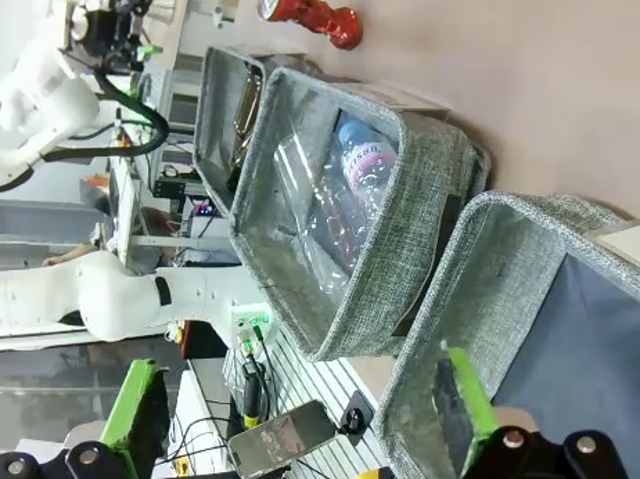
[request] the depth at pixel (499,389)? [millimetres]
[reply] 370 mm.
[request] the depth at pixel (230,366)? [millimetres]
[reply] 1194 mm.
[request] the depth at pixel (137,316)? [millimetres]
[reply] 907 mm.
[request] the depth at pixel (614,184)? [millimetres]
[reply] 301 mm.
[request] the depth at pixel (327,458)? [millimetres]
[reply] 846 mm.
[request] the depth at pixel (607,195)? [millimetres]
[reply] 306 mm.
